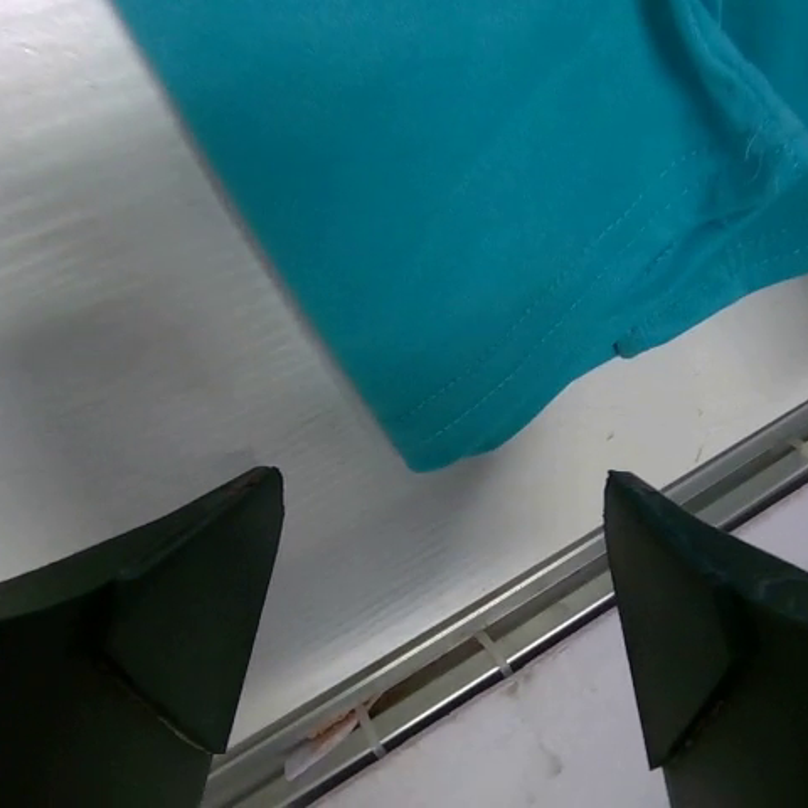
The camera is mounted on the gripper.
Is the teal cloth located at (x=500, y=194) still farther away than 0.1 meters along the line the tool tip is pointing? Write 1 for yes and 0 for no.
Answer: 0
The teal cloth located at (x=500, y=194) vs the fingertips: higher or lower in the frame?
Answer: higher
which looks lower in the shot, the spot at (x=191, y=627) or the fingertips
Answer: the spot at (x=191, y=627)
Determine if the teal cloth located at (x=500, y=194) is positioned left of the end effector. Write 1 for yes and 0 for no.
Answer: 0
